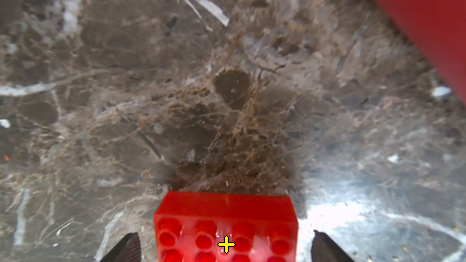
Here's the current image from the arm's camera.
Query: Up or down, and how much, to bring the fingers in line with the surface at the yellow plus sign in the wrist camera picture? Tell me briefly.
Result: Roughly 0.5 cm up.
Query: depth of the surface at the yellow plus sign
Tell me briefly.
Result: The depth is 9.1 cm.
